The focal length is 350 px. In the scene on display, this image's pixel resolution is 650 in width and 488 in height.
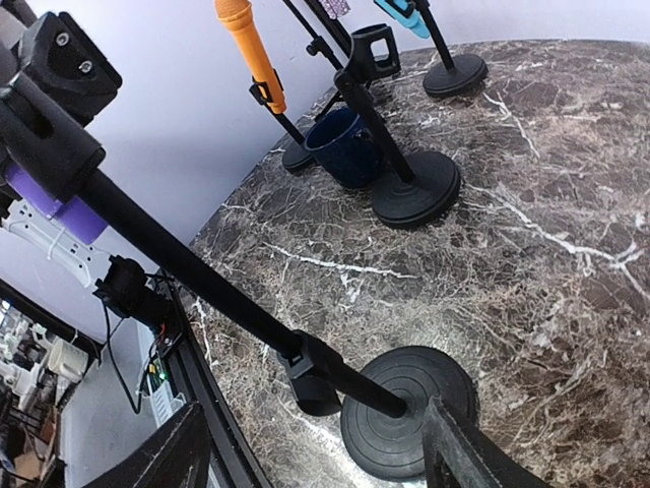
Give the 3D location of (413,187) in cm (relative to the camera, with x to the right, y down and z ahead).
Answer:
(10.8, -6.3, 36.9)

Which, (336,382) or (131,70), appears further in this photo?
(131,70)

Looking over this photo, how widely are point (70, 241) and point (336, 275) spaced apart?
0.40 metres

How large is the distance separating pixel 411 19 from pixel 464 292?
0.37 metres

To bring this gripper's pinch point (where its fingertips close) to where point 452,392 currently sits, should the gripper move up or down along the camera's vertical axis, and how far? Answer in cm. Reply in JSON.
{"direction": "down", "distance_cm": 5.5}

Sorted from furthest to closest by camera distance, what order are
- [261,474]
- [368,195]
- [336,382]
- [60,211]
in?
[368,195], [261,474], [336,382], [60,211]

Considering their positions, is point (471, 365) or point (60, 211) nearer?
point (60, 211)

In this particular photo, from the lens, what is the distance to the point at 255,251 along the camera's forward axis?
0.54 meters

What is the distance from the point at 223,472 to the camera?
0.31 meters

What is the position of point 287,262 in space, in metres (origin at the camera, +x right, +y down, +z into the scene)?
(-0.037, 0.024, 0.467)

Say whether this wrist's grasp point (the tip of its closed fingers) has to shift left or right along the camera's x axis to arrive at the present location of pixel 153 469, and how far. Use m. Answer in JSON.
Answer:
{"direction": "left", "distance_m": 0.034}

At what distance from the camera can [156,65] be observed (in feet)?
2.05

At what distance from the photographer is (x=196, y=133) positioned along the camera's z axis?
71.7 centimetres

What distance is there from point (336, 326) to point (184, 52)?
661mm

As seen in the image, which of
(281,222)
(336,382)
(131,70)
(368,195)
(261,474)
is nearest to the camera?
(336,382)

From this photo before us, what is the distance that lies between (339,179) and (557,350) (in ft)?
1.12

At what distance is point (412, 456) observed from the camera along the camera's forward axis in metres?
0.21

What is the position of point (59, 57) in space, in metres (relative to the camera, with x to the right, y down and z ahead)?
(-0.130, -0.095, 0.126)

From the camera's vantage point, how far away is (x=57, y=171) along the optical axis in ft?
0.26

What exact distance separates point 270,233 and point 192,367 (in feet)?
0.78

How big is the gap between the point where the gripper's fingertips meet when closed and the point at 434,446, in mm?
35

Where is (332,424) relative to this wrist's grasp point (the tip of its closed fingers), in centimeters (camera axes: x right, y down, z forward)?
(1.5, 10.7, 18.8)

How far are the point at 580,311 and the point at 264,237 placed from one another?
44.4cm

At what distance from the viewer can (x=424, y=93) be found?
0.52 metres

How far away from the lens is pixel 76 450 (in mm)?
529

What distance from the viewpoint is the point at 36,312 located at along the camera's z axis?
615 millimetres

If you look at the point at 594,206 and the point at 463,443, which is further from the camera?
the point at 594,206
